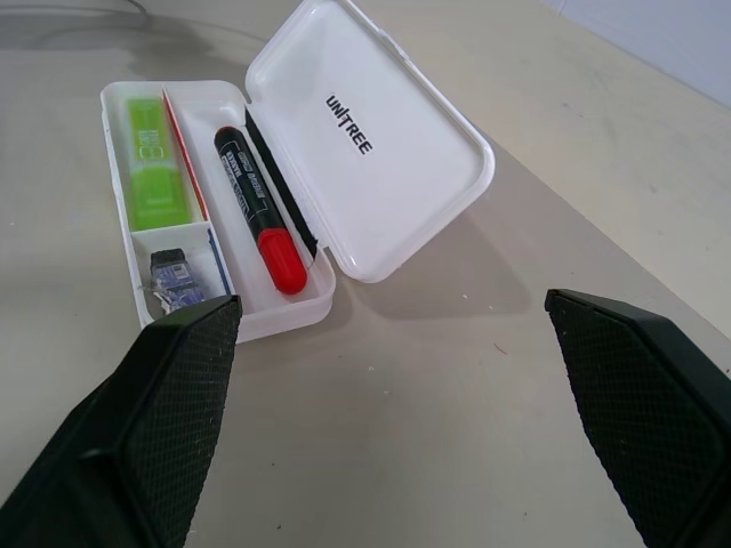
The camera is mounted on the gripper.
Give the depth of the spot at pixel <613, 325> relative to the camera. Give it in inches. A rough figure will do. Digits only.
3
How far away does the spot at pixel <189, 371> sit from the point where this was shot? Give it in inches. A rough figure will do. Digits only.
3
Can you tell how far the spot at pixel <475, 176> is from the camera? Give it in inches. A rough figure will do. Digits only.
7
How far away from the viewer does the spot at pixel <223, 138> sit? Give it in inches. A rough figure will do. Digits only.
11
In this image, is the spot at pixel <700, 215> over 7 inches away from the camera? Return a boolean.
true
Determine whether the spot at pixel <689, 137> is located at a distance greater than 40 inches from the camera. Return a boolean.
false
